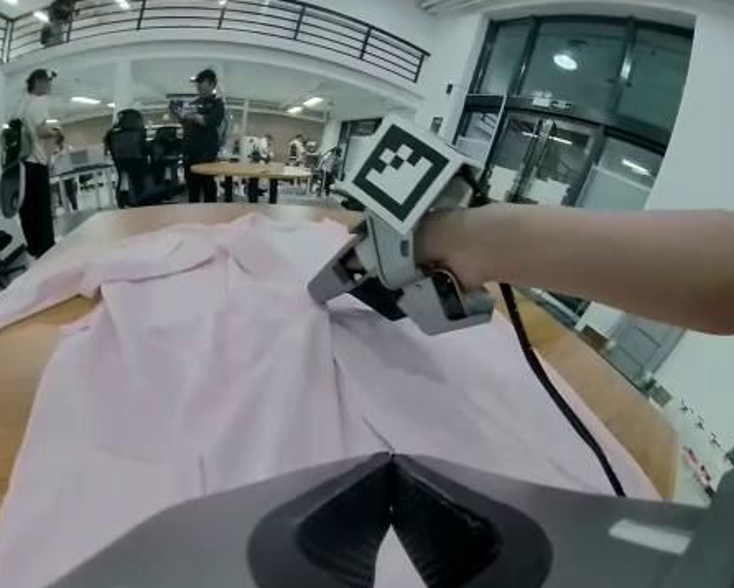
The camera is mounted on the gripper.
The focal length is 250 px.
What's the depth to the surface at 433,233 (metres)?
The camera is 0.184 metres from the surface at 433,233.
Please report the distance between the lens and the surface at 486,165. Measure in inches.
Roughly 151.5 inches from the viewpoint.
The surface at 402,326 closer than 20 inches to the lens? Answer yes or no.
Yes.
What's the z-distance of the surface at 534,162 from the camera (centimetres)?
The camera is 317.2 centimetres from the surface at 534,162.
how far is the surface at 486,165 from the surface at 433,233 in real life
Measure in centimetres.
Best guess: 469.8 centimetres.
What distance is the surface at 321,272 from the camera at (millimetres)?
I'd estimate 243 millimetres.
